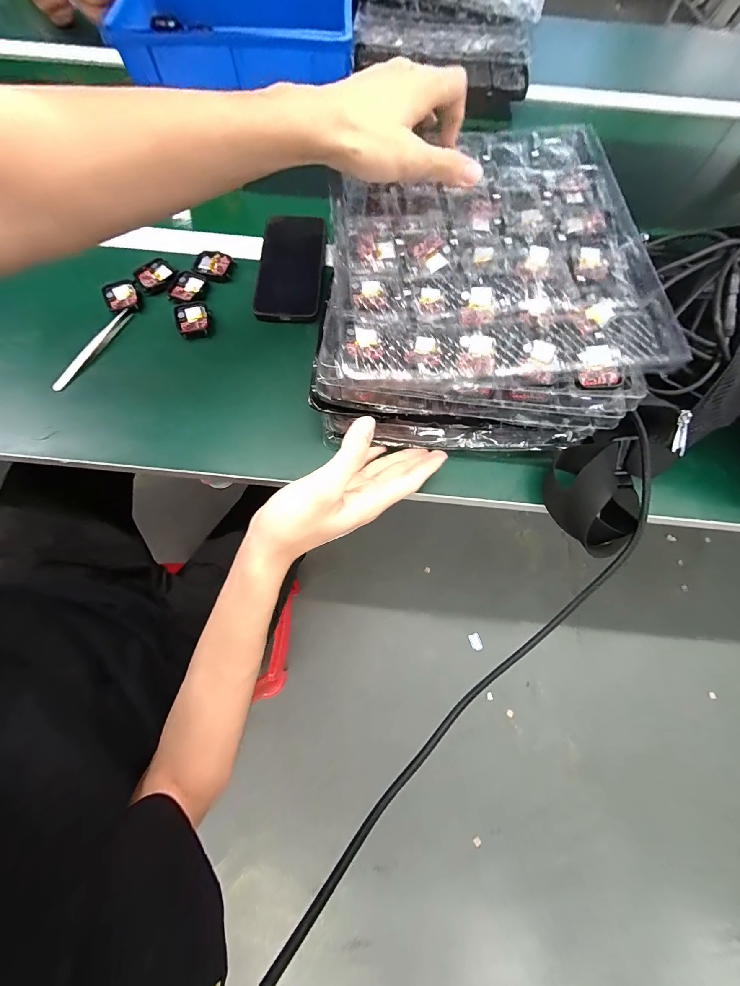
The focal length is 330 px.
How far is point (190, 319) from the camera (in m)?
0.38
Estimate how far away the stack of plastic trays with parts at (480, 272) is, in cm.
32.6
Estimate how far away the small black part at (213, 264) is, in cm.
41.6
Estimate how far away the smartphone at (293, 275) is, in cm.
40.3
